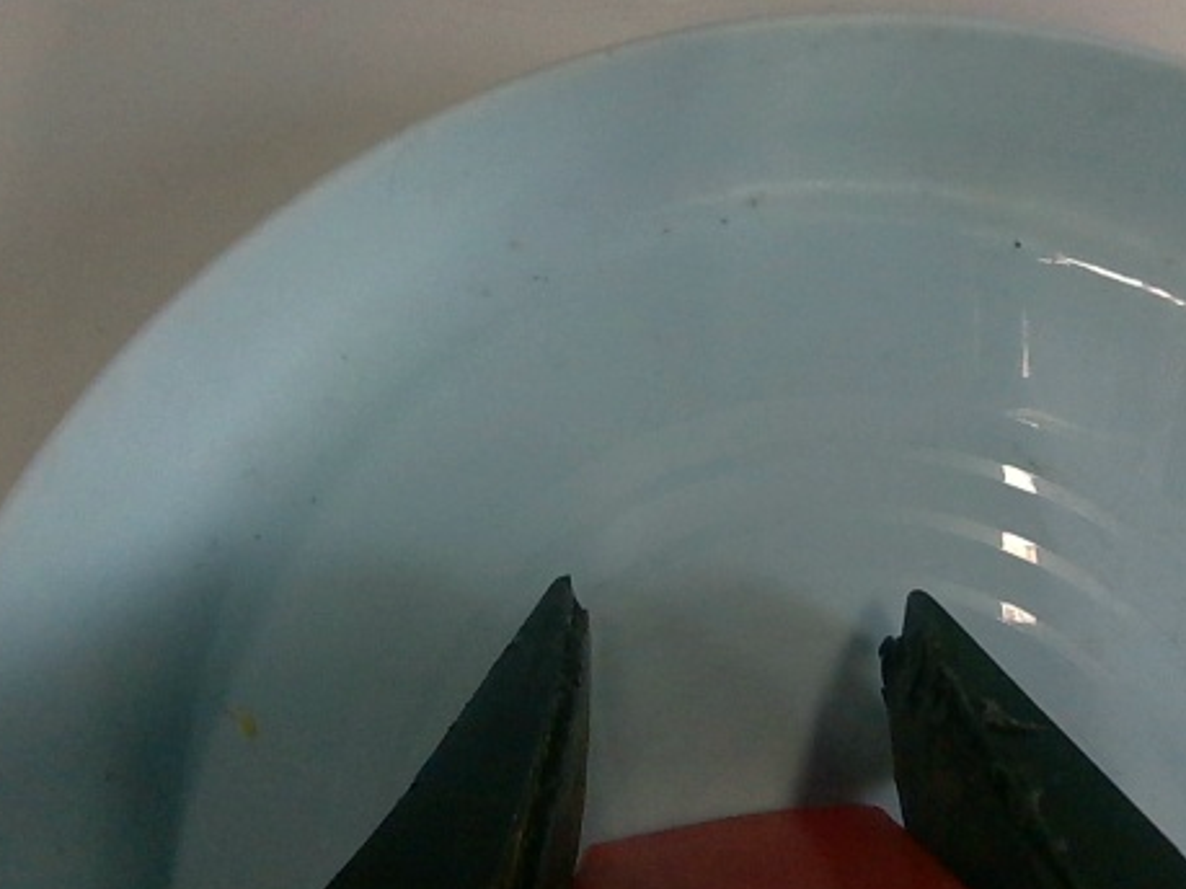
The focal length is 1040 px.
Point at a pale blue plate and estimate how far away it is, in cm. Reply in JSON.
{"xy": [768, 326], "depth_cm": 11.3}
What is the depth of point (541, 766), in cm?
7.4
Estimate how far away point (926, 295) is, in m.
0.114
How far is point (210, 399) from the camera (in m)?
0.107
